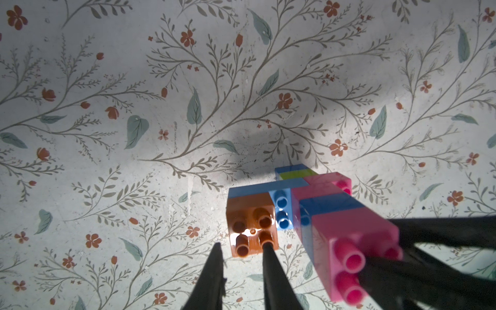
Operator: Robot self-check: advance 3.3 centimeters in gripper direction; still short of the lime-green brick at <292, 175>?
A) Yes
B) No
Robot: A
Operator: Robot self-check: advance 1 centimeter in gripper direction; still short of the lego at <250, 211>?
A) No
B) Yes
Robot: B
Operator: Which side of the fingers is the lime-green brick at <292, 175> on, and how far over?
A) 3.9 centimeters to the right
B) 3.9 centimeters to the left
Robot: A
